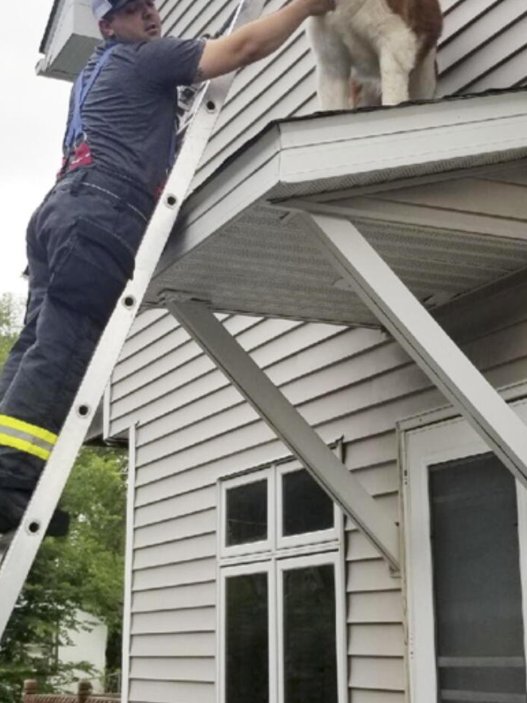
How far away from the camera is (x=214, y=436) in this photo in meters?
6.63

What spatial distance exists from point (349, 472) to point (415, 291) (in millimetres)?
727

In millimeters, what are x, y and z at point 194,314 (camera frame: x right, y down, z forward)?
(-262, -138, 4509)

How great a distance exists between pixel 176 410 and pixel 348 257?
12.5 ft

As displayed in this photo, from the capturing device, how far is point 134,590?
24.9 ft

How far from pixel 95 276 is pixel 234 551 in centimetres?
300

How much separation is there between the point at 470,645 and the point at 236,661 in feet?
7.19

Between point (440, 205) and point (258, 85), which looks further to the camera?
point (258, 85)

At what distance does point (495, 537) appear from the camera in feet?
13.5

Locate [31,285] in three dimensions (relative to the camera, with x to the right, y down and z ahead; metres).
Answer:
(-0.77, -0.22, 3.93)

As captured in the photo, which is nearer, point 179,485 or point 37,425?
point 37,425

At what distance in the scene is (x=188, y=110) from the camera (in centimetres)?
434

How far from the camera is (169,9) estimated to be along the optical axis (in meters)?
7.87

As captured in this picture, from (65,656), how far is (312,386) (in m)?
26.7

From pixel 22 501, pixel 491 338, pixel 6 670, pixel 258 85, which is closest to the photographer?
pixel 22 501

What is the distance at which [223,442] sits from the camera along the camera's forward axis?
6.52 meters

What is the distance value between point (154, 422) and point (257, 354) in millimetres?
1557

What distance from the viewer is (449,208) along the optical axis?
3.72 metres

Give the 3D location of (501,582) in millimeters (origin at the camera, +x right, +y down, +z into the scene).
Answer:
(801, 773, 4068)

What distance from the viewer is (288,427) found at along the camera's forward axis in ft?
15.0

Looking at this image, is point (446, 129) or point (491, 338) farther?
point (491, 338)

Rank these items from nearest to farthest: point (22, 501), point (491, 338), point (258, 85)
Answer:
point (22, 501) < point (491, 338) < point (258, 85)

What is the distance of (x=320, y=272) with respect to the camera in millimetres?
4233
